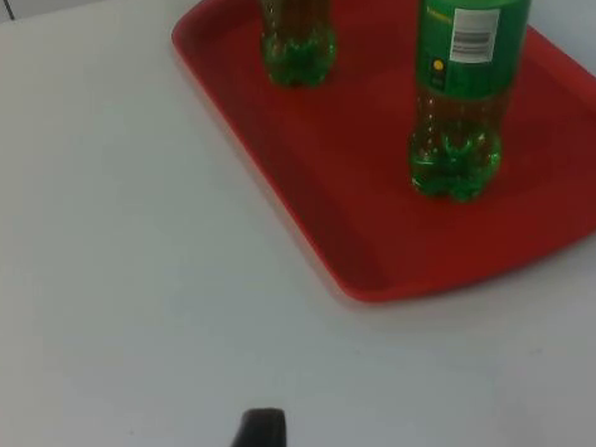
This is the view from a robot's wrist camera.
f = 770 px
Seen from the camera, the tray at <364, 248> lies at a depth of 51.4 cm.
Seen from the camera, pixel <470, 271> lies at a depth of 48.4 cm.
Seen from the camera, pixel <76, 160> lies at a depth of 59.4 cm.
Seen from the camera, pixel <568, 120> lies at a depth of 58.5 cm.
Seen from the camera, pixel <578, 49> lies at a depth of 64.5 cm.
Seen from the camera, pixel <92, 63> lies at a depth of 67.7 cm.
